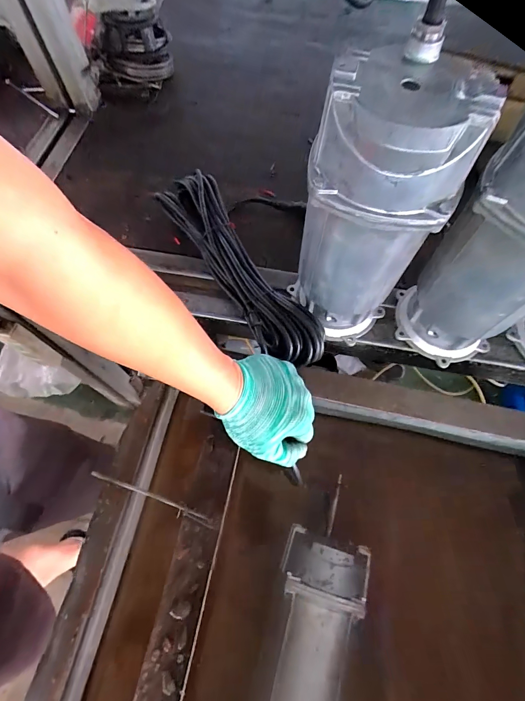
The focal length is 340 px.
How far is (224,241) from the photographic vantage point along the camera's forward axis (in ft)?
1.640

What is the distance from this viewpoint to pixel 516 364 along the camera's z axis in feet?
1.587

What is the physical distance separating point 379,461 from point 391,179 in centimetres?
46.6

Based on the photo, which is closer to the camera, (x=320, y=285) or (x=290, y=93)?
(x=320, y=285)

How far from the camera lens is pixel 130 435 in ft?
1.445

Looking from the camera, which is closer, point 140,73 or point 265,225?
point 265,225

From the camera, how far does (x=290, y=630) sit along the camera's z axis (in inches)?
17.38

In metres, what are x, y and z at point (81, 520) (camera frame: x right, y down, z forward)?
(-0.563, 0.528, 1.074)

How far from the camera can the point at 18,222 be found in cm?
16.9

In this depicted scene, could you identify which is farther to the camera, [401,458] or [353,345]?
[401,458]

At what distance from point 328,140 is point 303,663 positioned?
57.2 cm

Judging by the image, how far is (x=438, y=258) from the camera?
0.394 m

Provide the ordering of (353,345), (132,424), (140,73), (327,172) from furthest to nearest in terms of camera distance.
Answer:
(140,73) → (353,345) → (132,424) → (327,172)

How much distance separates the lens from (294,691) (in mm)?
418

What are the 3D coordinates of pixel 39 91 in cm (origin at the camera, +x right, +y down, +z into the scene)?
(-46.0, -53.5, 71.2)

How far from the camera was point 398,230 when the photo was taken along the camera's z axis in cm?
28.8

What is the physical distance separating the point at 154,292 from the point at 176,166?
1.492 ft

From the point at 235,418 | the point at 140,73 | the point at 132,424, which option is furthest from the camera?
the point at 140,73

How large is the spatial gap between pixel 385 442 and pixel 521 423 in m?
0.189

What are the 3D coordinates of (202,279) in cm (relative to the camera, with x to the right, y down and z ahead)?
(-9.5, -11.2, 54.6)

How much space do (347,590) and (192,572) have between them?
0.707ft

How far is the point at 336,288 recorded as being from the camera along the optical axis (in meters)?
0.391
